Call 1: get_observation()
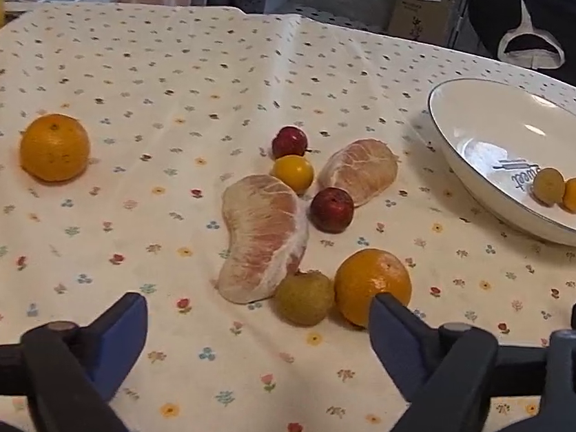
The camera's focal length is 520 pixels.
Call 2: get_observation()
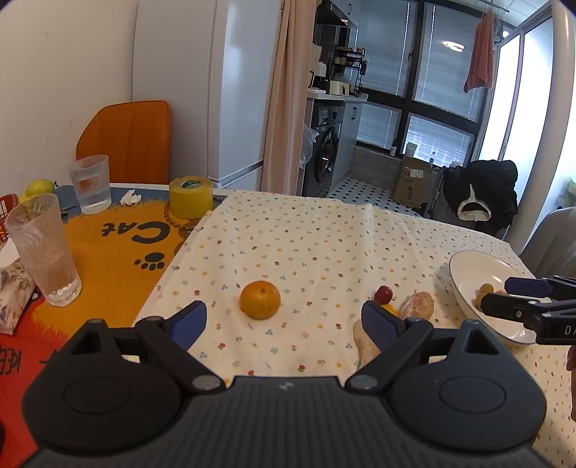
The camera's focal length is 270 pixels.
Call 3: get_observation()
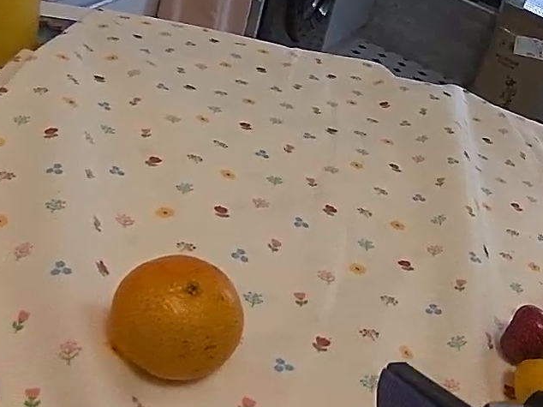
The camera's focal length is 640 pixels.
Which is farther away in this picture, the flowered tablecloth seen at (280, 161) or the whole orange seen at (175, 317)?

the flowered tablecloth

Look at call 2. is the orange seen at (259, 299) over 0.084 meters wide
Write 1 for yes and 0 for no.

0

